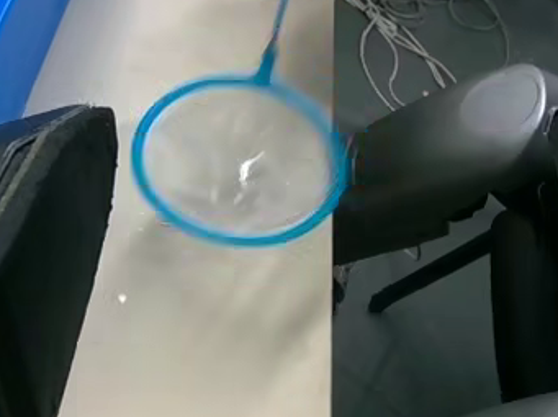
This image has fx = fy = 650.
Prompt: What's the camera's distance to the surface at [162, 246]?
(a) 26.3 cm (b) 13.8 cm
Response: a

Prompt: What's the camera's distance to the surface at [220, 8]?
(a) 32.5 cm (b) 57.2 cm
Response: a

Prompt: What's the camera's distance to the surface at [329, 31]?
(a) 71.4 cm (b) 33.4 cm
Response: b

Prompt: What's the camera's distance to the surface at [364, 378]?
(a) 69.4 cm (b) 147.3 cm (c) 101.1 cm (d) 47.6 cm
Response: c

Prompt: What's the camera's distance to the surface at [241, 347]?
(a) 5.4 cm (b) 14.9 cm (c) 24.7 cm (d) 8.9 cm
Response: c

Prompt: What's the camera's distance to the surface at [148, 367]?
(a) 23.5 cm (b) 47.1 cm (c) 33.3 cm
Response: a

